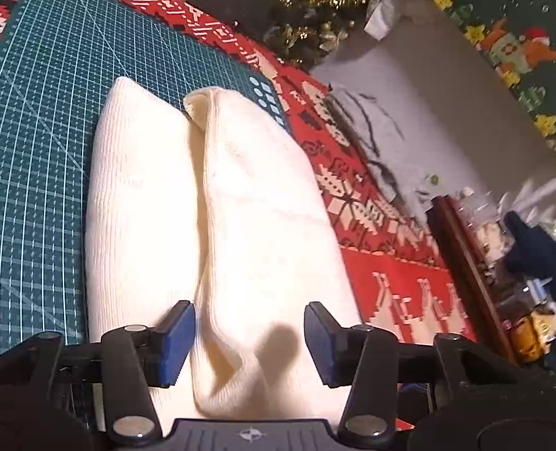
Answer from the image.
How much distance separates the camera from point column 247, row 170?
approximately 8.2 inches
Which is further off, point column 63, row 221 or point column 554, row 162?
point column 554, row 162
Can you see whether point column 475, row 71 or point column 450, row 294 is farther from the camera?
point column 475, row 71
Give me the depth of point column 164, row 313.
approximately 6.0 inches
